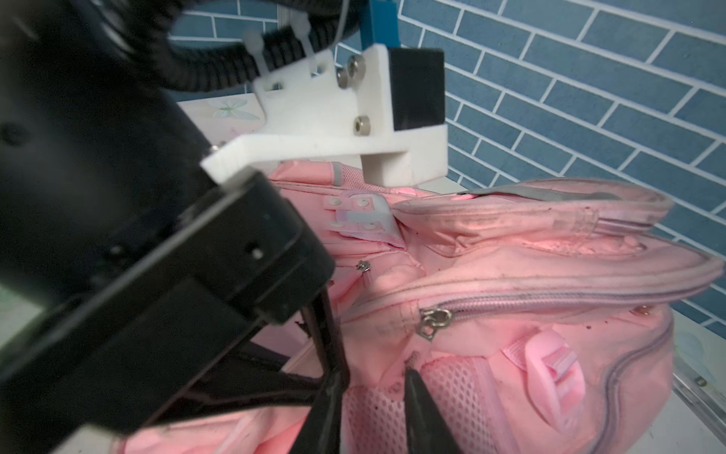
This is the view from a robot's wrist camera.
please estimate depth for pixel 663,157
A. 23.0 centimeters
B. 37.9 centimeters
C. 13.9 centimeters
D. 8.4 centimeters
B
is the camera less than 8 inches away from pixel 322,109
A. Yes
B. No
A
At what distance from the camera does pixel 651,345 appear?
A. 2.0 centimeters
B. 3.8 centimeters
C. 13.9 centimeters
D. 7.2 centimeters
C
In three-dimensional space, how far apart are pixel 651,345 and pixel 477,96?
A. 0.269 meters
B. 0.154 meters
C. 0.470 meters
C
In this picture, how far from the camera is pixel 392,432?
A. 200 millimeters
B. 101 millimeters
B
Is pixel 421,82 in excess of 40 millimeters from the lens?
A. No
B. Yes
B
